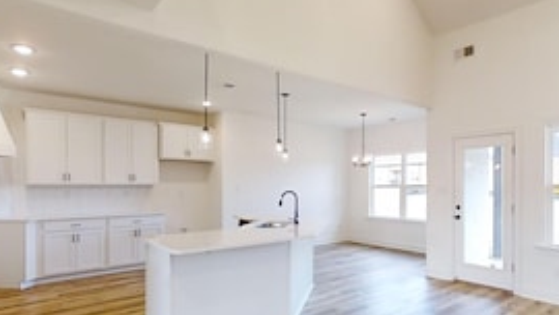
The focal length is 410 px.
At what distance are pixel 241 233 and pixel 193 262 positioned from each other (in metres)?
0.85

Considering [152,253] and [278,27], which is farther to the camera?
[278,27]

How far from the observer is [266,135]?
7940 millimetres

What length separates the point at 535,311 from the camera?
399 cm

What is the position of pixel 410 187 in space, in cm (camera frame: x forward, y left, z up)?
(784, -273, -62)

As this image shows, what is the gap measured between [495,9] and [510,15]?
0.20m

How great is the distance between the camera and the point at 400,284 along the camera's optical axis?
17.1ft

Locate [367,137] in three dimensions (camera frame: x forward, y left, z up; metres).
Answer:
(8.62, -2.01, 0.39)

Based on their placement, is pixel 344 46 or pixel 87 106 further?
pixel 87 106

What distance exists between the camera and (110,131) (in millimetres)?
6624

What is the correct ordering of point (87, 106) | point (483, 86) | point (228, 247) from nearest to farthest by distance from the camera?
point (228, 247) < point (483, 86) < point (87, 106)

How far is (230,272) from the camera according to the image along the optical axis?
352 cm

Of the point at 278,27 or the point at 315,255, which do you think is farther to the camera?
the point at 315,255

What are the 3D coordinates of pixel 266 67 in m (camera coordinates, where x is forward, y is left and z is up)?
(4.40, 0.06, 0.92)

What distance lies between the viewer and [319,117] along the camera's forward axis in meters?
7.58

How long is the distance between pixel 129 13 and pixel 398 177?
6.09 metres

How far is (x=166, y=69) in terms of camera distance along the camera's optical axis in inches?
193

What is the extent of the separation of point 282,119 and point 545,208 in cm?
470

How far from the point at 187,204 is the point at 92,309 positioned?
10.0 ft

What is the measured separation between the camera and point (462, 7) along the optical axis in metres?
5.20

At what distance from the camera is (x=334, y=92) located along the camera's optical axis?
5443mm

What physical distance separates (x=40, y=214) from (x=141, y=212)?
1367 mm

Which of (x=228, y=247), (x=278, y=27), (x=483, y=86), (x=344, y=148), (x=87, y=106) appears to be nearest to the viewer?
(x=228, y=247)
